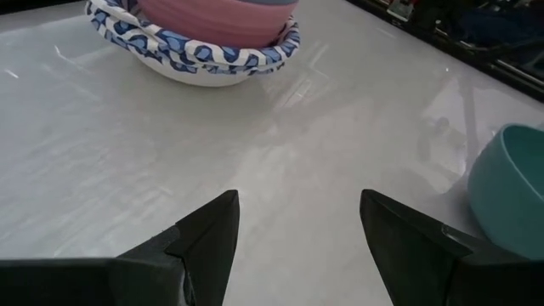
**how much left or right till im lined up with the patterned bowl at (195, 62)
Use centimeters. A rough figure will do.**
left by 6

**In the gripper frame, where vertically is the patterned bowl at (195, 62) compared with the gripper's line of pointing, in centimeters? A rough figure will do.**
up by 5

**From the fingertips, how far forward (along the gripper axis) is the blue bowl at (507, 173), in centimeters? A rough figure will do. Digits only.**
10

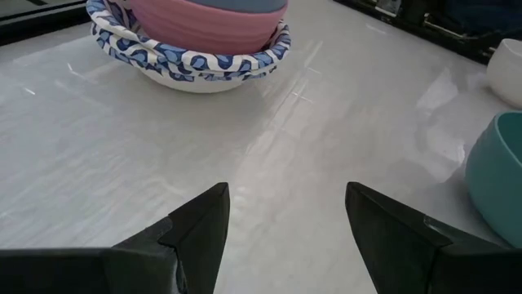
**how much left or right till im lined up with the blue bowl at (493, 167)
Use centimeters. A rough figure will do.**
right by 18

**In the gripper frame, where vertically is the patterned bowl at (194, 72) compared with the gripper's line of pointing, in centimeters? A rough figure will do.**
up by 4

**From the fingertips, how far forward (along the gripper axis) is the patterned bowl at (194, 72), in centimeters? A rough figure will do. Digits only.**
9

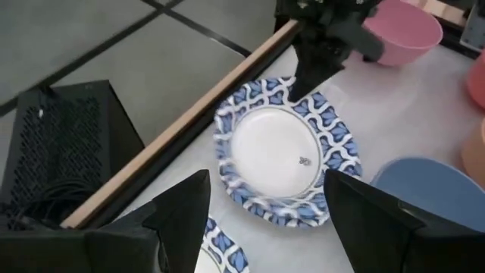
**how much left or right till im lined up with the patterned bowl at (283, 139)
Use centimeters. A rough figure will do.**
right by 4

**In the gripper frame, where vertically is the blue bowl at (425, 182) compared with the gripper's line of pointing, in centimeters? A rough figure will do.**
down by 11

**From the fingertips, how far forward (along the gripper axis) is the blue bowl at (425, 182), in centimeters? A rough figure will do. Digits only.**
18

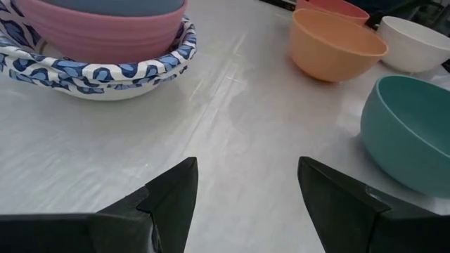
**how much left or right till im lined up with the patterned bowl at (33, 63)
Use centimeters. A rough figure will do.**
left by 16

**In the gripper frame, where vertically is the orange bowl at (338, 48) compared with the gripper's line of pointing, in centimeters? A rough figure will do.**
up by 5

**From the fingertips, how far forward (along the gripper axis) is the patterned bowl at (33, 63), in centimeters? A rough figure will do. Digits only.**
8

